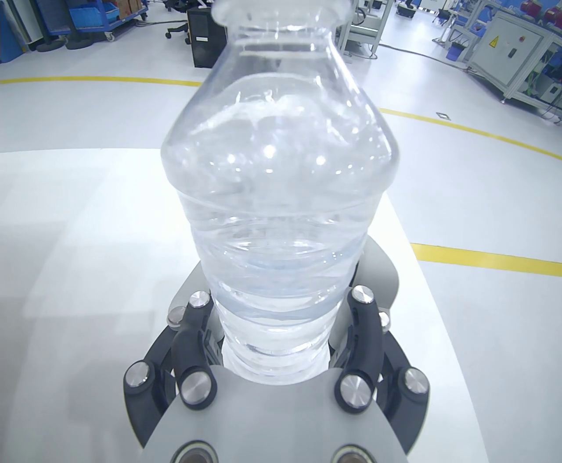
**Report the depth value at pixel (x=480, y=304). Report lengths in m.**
0.882 m, roughly.

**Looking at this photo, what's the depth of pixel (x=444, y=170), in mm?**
About 1396 mm from the camera.

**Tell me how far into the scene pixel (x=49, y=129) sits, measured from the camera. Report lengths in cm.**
I'd estimate 128.5 cm.

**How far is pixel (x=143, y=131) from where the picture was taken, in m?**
Pixel (x=143, y=131) sits about 1.349 m away.

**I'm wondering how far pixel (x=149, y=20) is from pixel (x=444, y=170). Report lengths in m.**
Around 4.201 m, point to point.

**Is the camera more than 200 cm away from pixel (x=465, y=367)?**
No

